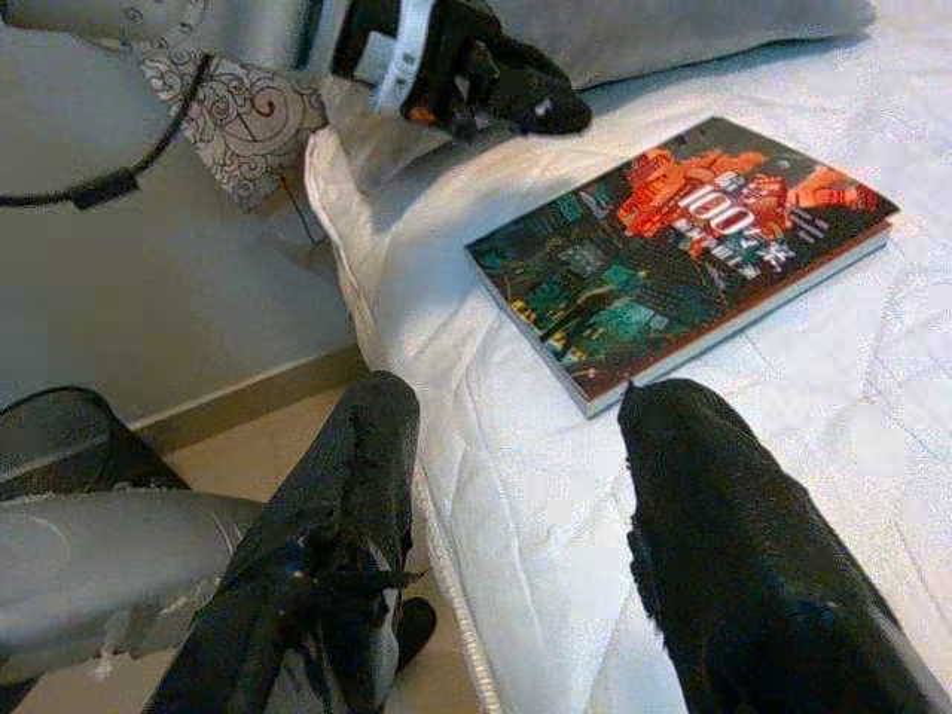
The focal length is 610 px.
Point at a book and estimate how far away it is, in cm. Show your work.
Position in the image: (640, 268)
Edge pixels: (525, 333), (820, 163)
Size in the image = √((820 - 525)² + (333 - 163)²) = 340 px
Physical size ≈ 20.4 cm
Distance = focal length × physical size / size in the image = 610 × 20.4 / 340 = 36.6 cm
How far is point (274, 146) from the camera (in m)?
0.56
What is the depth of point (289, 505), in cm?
6.9
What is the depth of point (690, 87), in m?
0.44
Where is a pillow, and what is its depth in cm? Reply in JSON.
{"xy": [603, 40], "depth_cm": 41.0}
